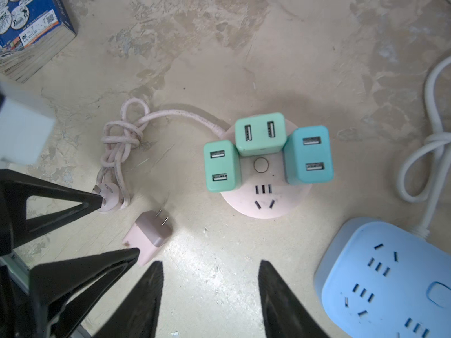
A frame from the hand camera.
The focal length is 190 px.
Panning which way, right or left, would carry the plug at pixel 148,234 out of view before it ever reaches the centre? Answer: Right
If the camera rolled a full turn around its lens axis, which side of the image would the blue power strip at pixel 400,281 be on, left or right? Answer: Right
Suppose a hand presses on the camera-view right side of the plug at pixel 148,234 and shoves it sideways; will the plug at pixel 148,234 go toward the gripper or away from the gripper? Answer: Away from the gripper
